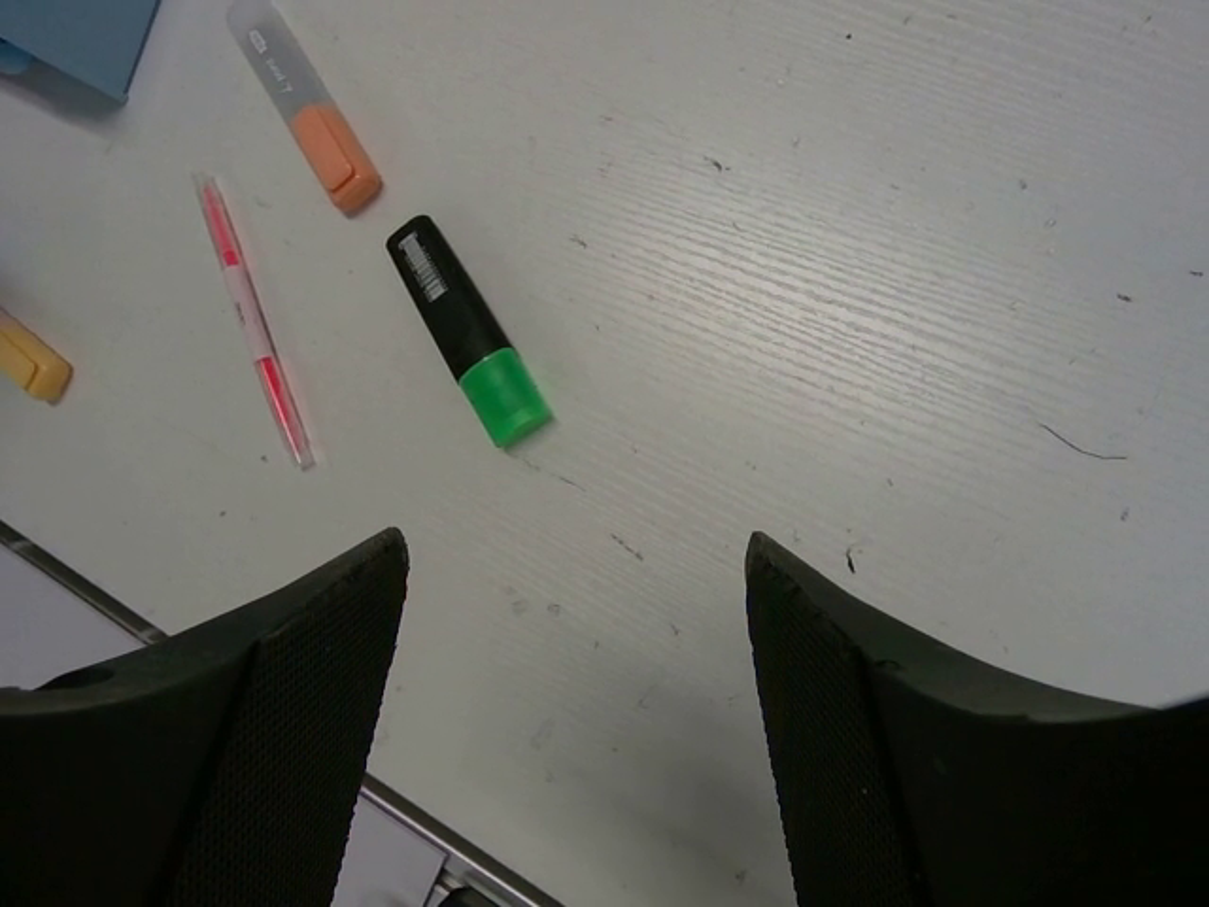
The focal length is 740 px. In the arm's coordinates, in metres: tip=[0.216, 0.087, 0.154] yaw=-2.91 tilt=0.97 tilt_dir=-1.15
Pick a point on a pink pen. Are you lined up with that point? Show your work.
Pink pen: pixel (223, 237)
Spot straight below the gripper: (691, 529)
Gap right in the picture ≈ -0.221 m
Gap up in the picture ≈ 0.135 m
Picture right, in the arm's axes = (cos(yaw), sin(yaw)) = (cos(-2.91), sin(-2.91)) = (-0.973, -0.230)
Picture up, in the arm's axes = (-sin(yaw), cos(yaw)) = (0.230, -0.973)
Move = gap right × picture right + gap up × picture up = -0.221 × (-0.973, -0.230) + 0.135 × (0.230, -0.973) = (0.246, -0.081) m
Goal = tip + move = (0.216, 0.087) + (0.246, -0.081) = (0.462, 0.006) m
Length of the move = √(0.246² + (-0.081)²) = 0.259 m
Lined up (within 0.02 m)? 0.259 ≥ 0.02, so no
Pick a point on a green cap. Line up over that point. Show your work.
Green cap: pixel (501, 392)
Spot straight below the gripper: (691, 529)
Gap right in the picture ≈ -0.073 m
Gap up in the picture ≈ 0.054 m
Picture right, in the arm's axes = (cos(yaw), sin(yaw)) = (cos(-2.91), sin(-2.91)) = (-0.973, -0.230)
Picture up, in the arm's axes = (-sin(yaw), cos(yaw)) = (0.230, -0.973)
Move = gap right × picture right + gap up × picture up = -0.073 × (-0.973, -0.230) + 0.054 × (0.230, -0.973) = (0.083, -0.036) m
Goal = tip + move = (0.216, 0.087) + (0.083, -0.036) = (0.299, 0.051) m
Length of the move = √(0.083² + (-0.036)²) = 0.090 m
Lined up already (within 0.02 m)? 0.090 ≥ 0.02, so no
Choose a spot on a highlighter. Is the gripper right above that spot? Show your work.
Highlighter: pixel (337, 159)
Spot straight below the gripper: (691, 529)
Gap right in the picture ≈ -0.149 m
Gap up in the picture ≈ 0.157 m
Picture right, in the arm's axes = (cos(yaw), sin(yaw)) = (cos(-2.91), sin(-2.91)) = (-0.973, -0.230)
Picture up, in the arm's axes = (-sin(yaw), cos(yaw)) = (0.230, -0.973)
Move = gap right × picture right + gap up × picture up = -0.149 × (-0.973, -0.230) + 0.157 × (0.230, -0.973) = (0.181, -0.118) m
Goal = tip + move = (0.216, 0.087) + (0.181, -0.118) = (0.397, -0.031) m
Length of the move = √(0.181² + (-0.118)²) = 0.216 m
Lined up (within 0.02 m)? 0.216 ≥ 0.02, so no
